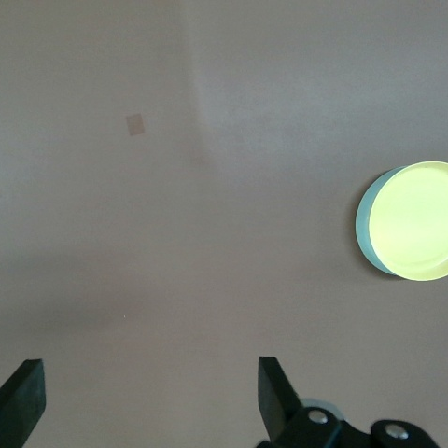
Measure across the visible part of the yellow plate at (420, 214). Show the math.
Physical span ≈ 18.6 cm
Opposite edges: (420, 163), (420, 280)
Apparent span = 280 − 163 = 117 px
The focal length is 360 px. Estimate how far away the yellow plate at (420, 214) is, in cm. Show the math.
Depth = focal length × physical span ÷ apparent span = 360 × 18.6 ÷ 117 = 57.2 cm
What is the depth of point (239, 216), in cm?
57.7
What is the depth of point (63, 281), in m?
0.58
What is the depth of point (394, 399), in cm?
62.7
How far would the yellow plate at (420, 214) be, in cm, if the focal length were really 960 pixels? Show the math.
Depth = focal length × physical span ÷ apparent span = 960 × 18.6 ÷ 117 = 152.6 cm
